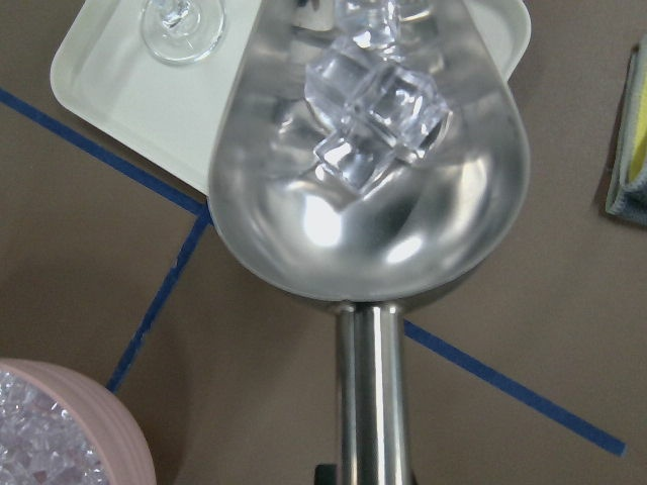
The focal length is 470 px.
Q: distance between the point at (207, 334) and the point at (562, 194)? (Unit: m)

around 0.265 m

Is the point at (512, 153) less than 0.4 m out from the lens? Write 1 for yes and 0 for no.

1

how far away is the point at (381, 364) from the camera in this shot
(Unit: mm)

around 114 mm

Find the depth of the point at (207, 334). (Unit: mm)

around 343 mm

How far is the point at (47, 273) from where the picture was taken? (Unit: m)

around 0.368 m

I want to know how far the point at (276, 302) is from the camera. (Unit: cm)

around 33.6 cm

